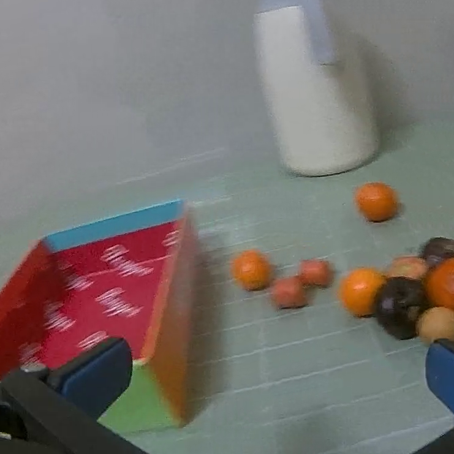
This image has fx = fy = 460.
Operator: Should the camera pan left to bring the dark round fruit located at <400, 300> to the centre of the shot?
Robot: No
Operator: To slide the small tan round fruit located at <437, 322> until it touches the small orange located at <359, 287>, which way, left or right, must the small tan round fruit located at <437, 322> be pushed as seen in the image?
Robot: Left
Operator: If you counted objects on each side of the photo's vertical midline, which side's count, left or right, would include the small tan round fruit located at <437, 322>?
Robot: Right
